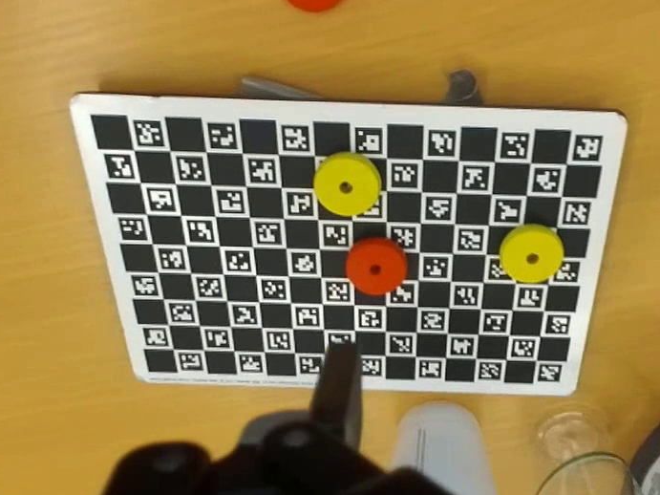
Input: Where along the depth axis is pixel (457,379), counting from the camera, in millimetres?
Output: 463mm
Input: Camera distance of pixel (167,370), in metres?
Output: 0.485m
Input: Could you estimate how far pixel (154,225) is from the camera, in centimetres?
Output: 42.9cm
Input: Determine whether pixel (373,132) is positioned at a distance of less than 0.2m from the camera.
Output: no
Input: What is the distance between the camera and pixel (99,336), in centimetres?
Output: 49.0cm
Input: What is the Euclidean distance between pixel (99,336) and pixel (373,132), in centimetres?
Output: 24.0cm
